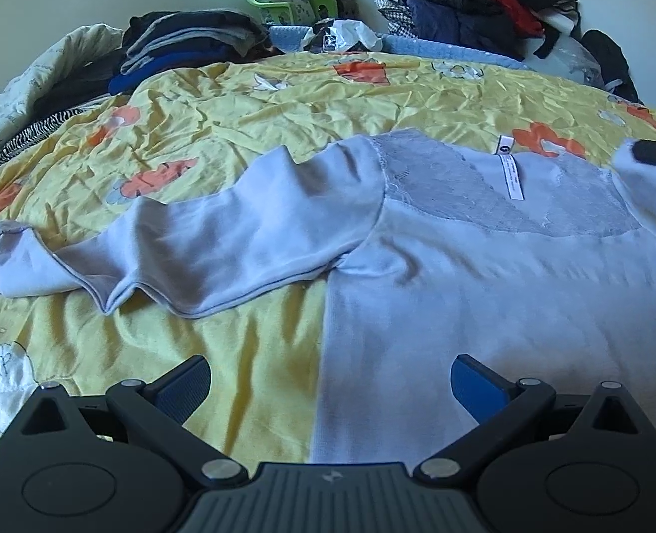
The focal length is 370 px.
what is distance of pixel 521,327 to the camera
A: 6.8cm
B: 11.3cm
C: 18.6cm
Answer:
C
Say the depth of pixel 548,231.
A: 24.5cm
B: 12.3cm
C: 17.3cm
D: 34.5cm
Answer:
A
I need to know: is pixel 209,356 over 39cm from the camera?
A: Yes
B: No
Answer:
B
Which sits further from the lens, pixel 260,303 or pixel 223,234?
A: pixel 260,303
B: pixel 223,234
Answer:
B
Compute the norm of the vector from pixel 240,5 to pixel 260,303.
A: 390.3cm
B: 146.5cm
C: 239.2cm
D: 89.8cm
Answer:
C
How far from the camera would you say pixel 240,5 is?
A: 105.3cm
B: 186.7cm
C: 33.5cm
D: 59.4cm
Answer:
B
